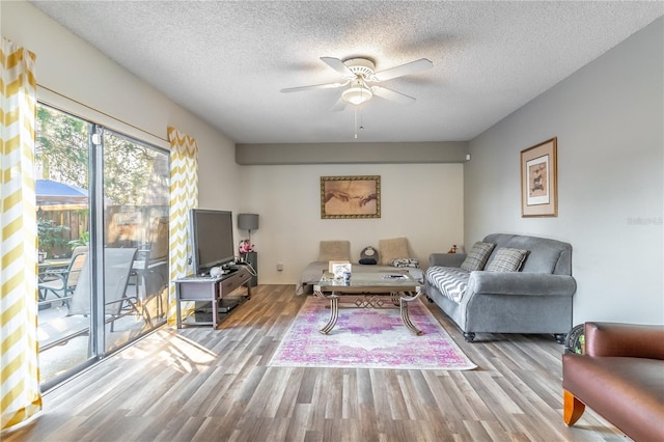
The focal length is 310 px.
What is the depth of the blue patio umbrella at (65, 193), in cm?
230.1
